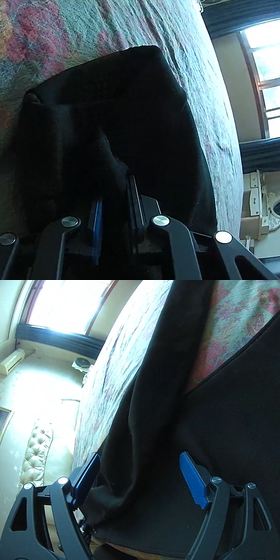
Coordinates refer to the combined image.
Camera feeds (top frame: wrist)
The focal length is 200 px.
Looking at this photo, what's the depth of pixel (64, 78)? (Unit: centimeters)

around 11.0 cm

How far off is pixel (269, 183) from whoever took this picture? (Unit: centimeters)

around 314.9 cm

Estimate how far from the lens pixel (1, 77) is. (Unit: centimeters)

around 7.7 cm

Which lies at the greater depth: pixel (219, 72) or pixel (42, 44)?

pixel (219, 72)

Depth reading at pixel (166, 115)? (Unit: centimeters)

around 14.8 cm

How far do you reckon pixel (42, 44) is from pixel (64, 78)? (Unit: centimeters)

around 2.5 cm

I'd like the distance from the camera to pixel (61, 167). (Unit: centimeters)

around 9.4 cm

